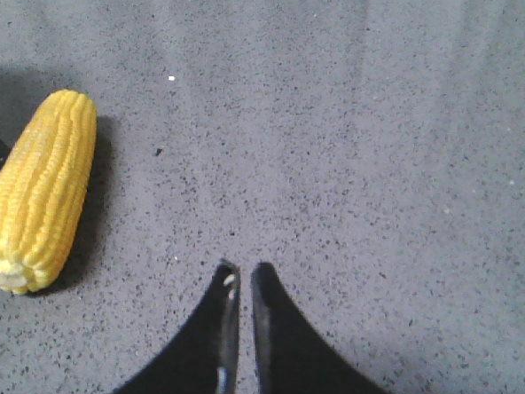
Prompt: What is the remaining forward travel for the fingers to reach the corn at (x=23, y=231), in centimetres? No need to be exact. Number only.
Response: 10

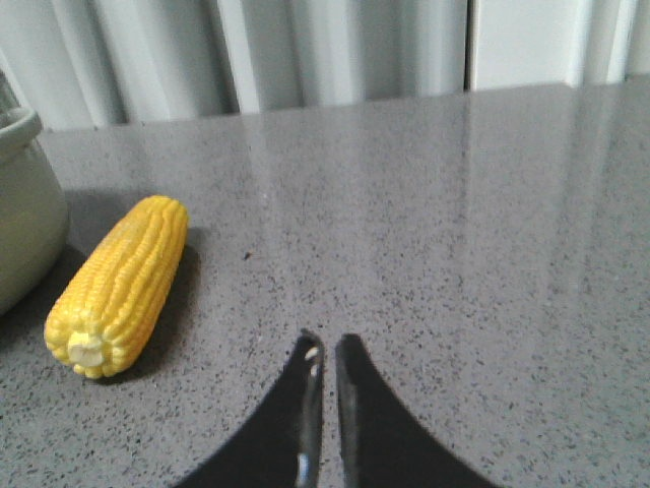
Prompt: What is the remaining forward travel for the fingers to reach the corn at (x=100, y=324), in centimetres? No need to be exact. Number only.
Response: 11

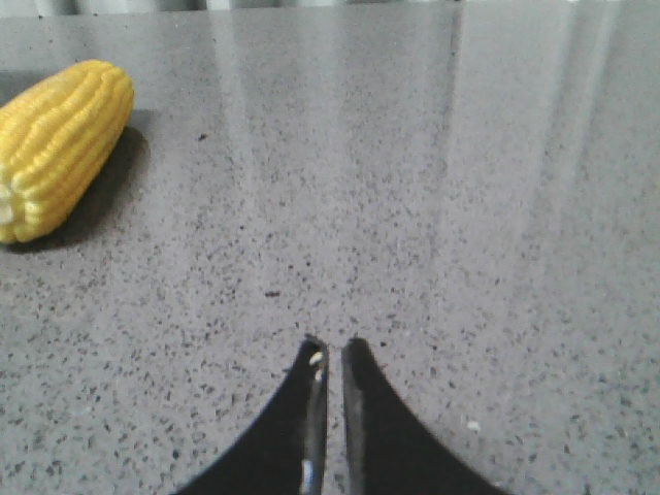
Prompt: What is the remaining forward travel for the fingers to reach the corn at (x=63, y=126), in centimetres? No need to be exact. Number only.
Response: 14

